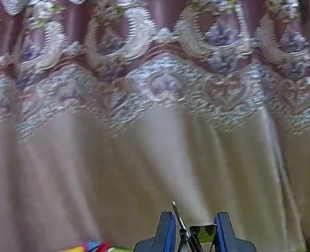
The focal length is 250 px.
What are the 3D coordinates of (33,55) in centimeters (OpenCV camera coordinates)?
(-35.3, -20.6, 65.6)

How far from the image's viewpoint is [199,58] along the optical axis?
0.65 metres

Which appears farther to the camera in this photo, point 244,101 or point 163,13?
point 163,13

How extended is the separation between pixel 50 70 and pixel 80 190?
0.37 meters

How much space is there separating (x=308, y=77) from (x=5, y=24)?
3.114ft

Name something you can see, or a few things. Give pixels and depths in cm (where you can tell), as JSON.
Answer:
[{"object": "pink curtain", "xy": [197, 65], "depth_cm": 65.0}, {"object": "small binder clip", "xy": [197, 247]}]

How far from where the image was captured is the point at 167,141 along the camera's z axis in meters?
0.67

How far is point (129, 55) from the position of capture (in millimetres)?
650

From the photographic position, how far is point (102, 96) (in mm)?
686

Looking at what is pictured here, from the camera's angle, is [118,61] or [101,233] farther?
[101,233]

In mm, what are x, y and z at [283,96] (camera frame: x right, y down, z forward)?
(345, -86, 627)

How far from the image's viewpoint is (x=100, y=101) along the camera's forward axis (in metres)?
0.69

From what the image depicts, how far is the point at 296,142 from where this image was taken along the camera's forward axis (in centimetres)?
60.9

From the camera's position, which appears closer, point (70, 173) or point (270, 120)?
point (270, 120)

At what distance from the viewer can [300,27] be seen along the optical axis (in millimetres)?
568

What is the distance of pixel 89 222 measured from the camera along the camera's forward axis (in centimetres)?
74.4

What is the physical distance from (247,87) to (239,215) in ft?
1.17

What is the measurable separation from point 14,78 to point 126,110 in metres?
0.39
